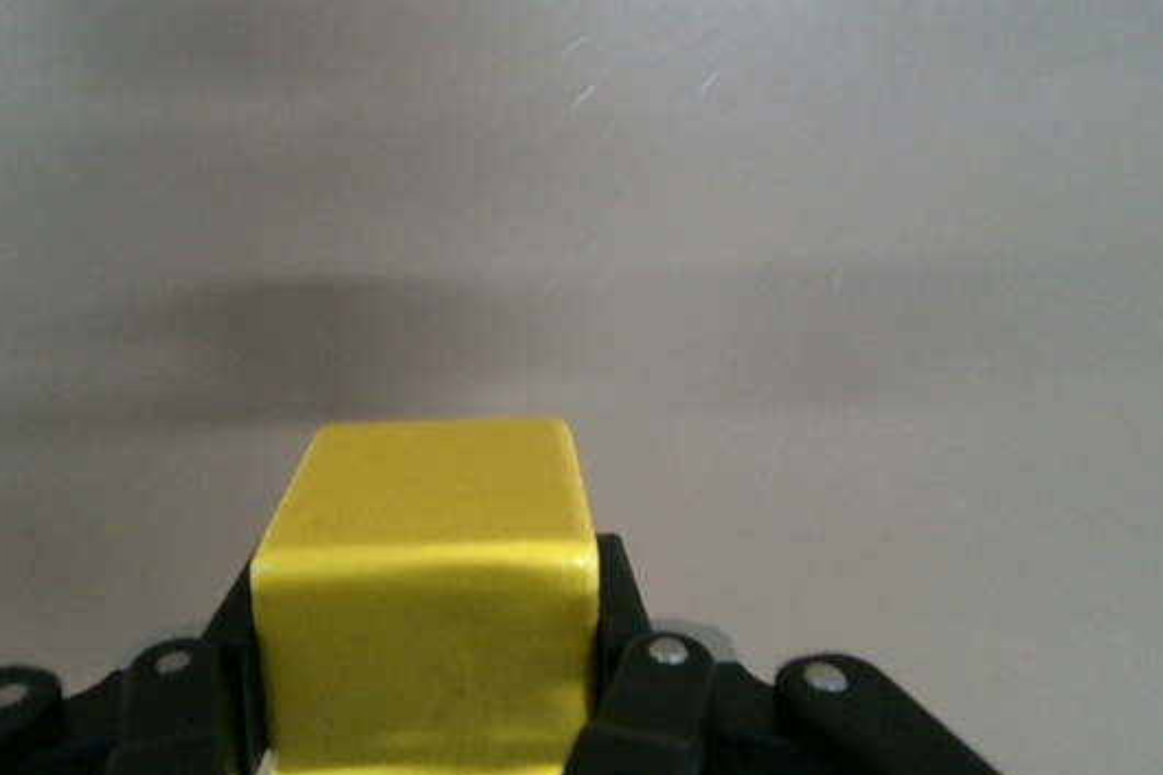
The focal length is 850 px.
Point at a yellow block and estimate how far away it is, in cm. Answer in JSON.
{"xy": [426, 567], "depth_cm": 11.9}
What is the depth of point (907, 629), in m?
0.33
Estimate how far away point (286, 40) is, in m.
0.25
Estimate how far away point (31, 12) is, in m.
0.24
